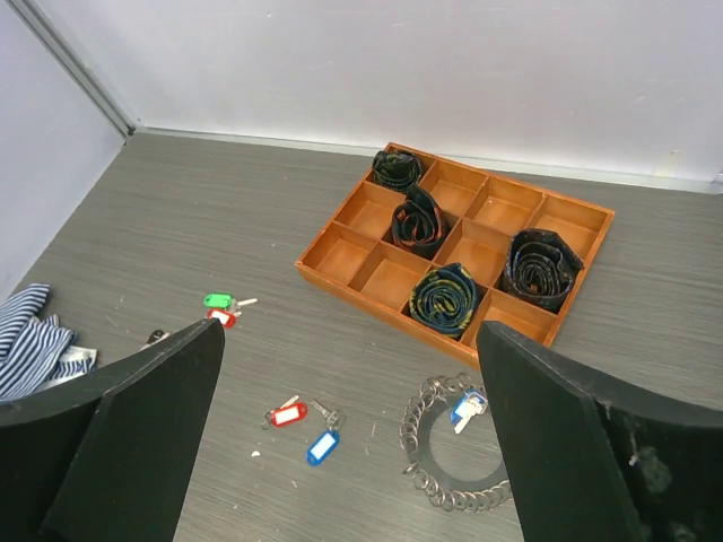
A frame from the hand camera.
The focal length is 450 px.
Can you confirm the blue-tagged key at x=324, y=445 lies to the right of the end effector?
No
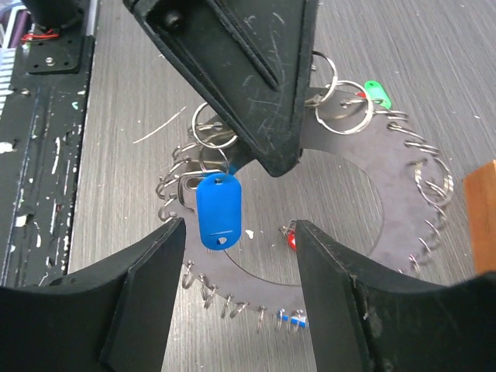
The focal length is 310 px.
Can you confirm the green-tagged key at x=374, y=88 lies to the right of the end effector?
Yes
